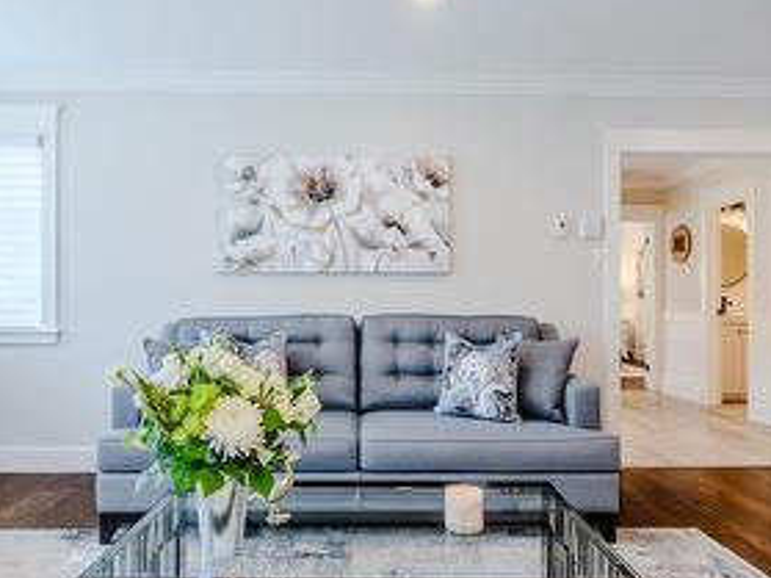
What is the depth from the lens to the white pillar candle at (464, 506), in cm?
215.4
